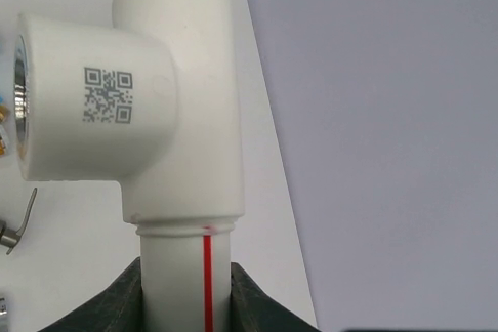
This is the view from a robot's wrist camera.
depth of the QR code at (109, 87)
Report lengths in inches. 3.3 inches from the camera.
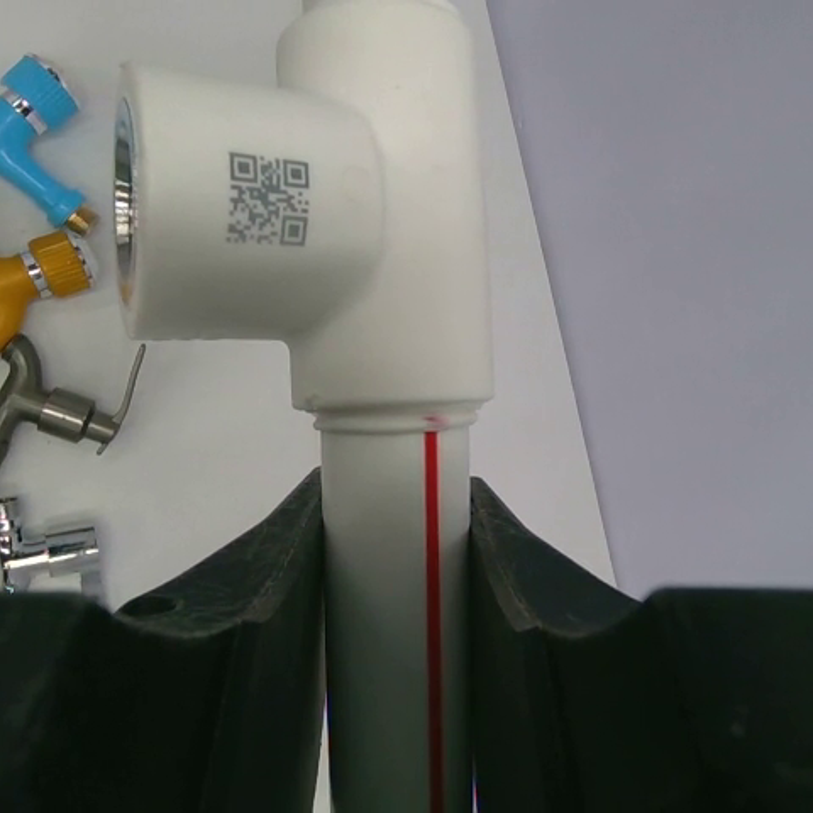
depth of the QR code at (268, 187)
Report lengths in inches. 3.3 inches from the camera.
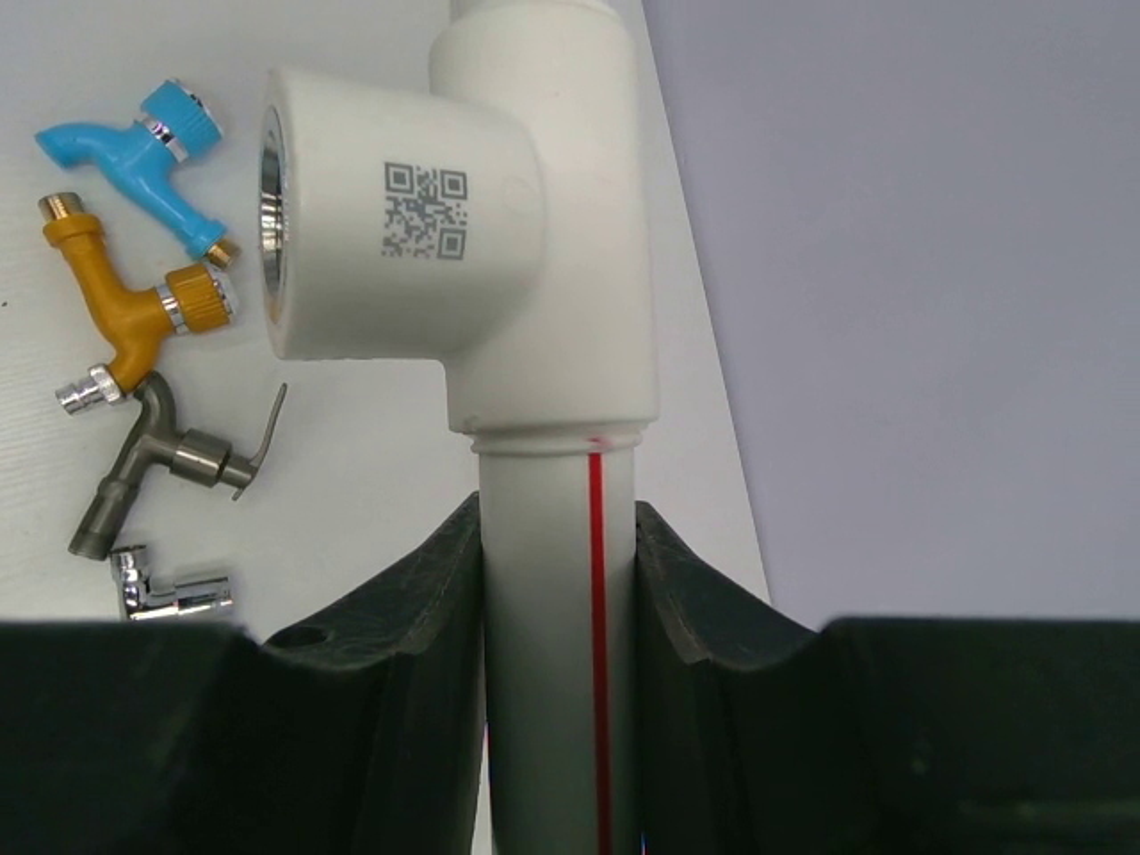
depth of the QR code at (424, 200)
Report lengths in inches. 3.3 inches from the camera.
